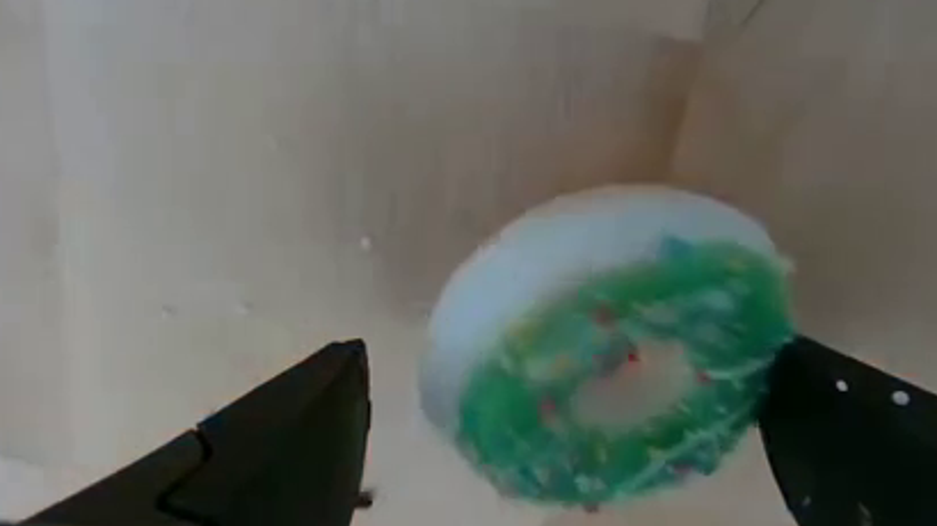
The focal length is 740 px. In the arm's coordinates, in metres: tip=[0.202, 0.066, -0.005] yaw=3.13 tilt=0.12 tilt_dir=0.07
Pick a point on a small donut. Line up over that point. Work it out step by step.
Small donut: pixel (609, 344)
Spot straight below the gripper: (556, 354)
Gap right in the image ≈ 0.006 m
Gap up in the image ≈ 0.010 m
Image right, in the arm's axes = (cos(yaw), sin(yaw)) = (cos(3.13), sin(3.13)) = (-1.000, 0.012)
Image up, in the arm's axes = (-sin(yaw), cos(yaw)) = (-0.012, -1.000)
Move = gap right × image right + gap up × image up = 0.006 × (-1.000, 0.012) + 0.010 × (-0.012, -1.000) = (-0.006, -0.010) m
Target = tip + move = (0.202, 0.066) + (-0.006, -0.010) = (0.196, 0.056) m
Distance to move = √((-0.006)² + (-0.010)²) = 0.012 m
Lined up already (within 0.02 m)? 0.012 < 0.02, so yes
